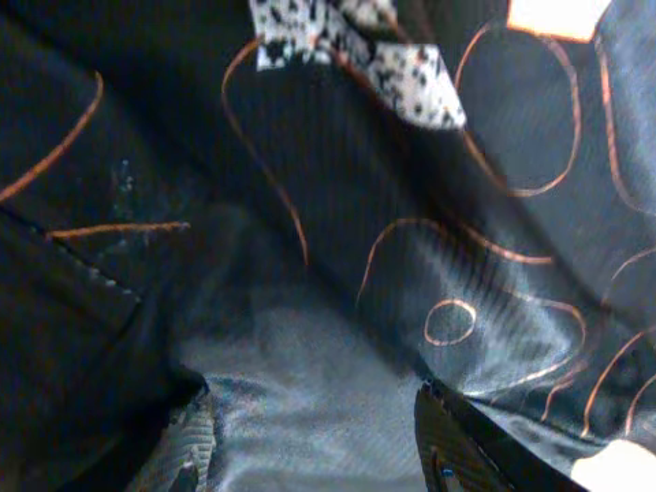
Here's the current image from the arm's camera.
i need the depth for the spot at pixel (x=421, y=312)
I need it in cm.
11.5 cm
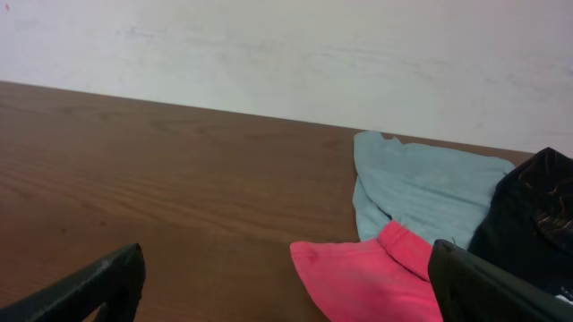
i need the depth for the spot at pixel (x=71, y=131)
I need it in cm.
50.4 cm
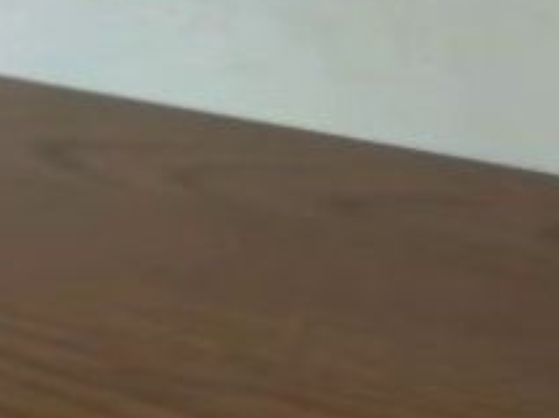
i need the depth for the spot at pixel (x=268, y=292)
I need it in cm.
44.7 cm
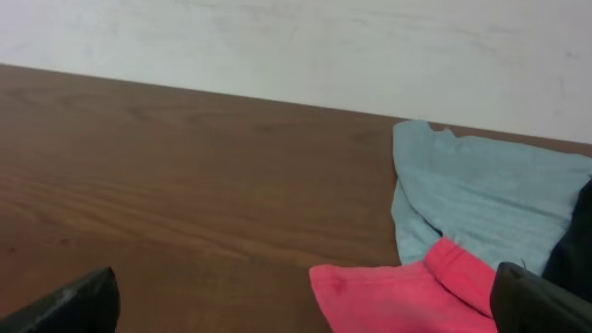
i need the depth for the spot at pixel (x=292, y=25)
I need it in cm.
56.2 cm
